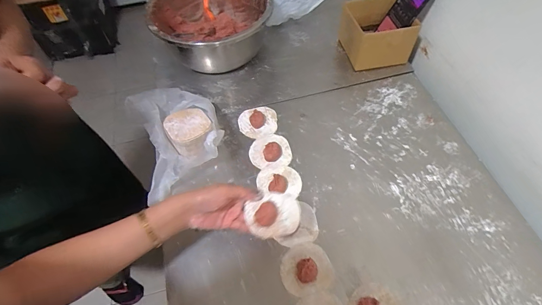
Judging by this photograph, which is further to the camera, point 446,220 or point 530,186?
point 530,186

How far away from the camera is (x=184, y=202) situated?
444mm

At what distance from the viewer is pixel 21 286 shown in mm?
359

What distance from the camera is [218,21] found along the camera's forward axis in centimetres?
80.9

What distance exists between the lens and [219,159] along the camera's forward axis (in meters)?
0.642

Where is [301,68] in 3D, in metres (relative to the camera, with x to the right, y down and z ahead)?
(0.075, -0.208, 0.781)

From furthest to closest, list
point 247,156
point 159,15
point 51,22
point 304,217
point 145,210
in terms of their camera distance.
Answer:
point 51,22 → point 159,15 → point 247,156 → point 304,217 → point 145,210

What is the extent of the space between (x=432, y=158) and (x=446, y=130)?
0.271 feet

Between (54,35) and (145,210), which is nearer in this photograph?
(145,210)

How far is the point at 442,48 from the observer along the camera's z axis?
0.716 metres

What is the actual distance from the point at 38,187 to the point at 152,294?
0.847 meters

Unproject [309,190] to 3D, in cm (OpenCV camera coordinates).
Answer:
(7.2, 7.1, 58.7)

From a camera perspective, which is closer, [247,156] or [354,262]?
[354,262]

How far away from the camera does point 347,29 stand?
2.497 feet

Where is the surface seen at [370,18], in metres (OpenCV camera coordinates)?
(0.243, -0.330, 0.771)

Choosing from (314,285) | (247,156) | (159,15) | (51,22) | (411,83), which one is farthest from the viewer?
(51,22)

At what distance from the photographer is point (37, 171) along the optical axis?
1.741 ft

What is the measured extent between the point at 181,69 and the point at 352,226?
1.813 ft

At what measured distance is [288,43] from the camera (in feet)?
2.708

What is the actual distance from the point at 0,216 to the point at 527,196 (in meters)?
1.030

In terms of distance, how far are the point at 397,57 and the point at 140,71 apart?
1.441 meters

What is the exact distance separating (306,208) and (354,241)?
0.325ft

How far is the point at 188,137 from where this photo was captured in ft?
1.912
